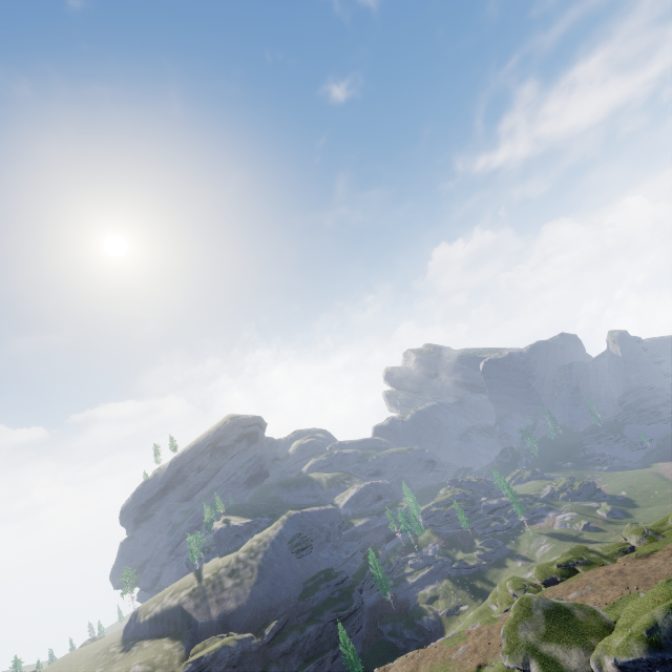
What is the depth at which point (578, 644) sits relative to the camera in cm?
2748

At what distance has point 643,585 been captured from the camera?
3925cm

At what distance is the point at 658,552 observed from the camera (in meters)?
45.9

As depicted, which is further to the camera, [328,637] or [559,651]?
[328,637]

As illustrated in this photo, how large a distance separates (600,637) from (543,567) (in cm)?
2452

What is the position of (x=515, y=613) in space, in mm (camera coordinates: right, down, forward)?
(16684, 25882, 31312)

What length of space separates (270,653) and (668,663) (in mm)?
77932

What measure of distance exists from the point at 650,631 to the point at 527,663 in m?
9.72

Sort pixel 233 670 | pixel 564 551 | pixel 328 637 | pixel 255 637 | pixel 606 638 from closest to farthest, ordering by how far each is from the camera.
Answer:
pixel 606 638
pixel 564 551
pixel 233 670
pixel 255 637
pixel 328 637

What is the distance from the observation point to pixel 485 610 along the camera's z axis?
206ft

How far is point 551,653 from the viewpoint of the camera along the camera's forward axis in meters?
27.6

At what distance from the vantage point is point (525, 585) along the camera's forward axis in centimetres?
4778

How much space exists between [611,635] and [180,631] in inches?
3622

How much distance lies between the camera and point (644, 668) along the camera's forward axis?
76.8 ft

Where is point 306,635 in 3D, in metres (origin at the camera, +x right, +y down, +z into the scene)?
(-6.82, 68.36, 76.62)

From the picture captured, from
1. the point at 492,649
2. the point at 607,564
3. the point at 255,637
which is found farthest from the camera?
the point at 255,637

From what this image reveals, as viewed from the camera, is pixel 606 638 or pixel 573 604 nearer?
pixel 606 638

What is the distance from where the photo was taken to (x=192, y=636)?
7744cm

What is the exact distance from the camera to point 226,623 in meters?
78.6

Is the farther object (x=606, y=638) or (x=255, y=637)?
(x=255, y=637)

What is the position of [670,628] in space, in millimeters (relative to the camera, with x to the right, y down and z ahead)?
(23452, 20507, 23562)

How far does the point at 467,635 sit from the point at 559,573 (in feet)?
51.1

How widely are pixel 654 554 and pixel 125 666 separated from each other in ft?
332
